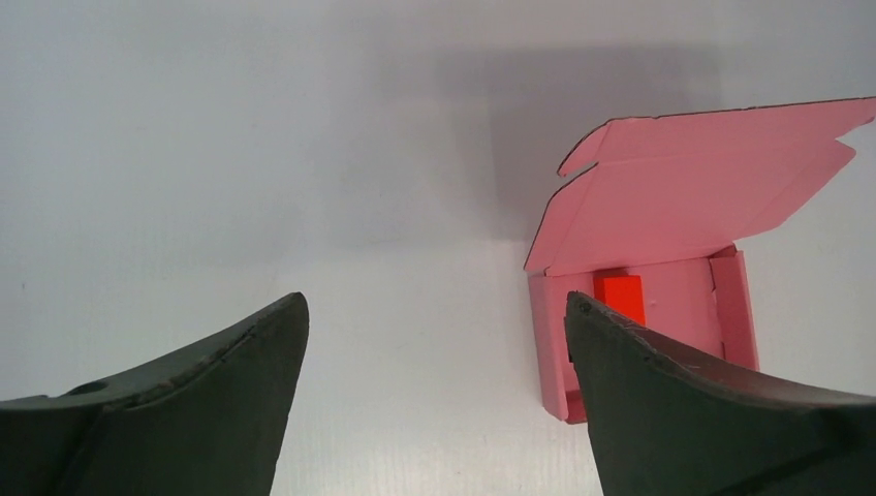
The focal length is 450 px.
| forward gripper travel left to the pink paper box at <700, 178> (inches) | 2.8 |
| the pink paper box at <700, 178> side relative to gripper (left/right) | right |
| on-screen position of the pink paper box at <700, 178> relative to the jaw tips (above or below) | above |
